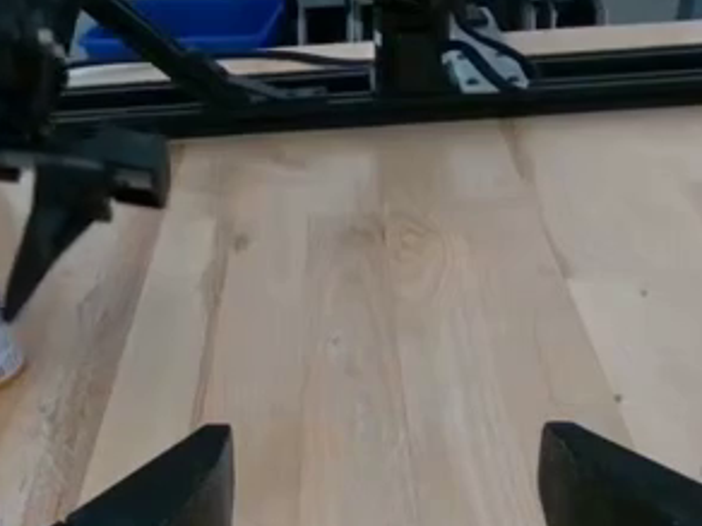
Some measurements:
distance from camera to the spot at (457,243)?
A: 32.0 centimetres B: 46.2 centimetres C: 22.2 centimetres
B: 46.2 centimetres
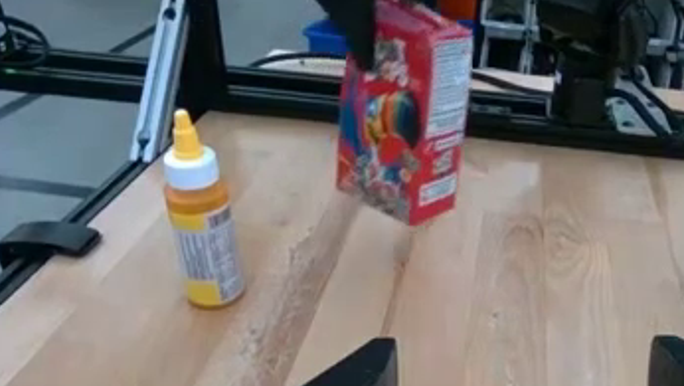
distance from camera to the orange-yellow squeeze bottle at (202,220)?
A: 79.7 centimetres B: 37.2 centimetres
B: 37.2 centimetres
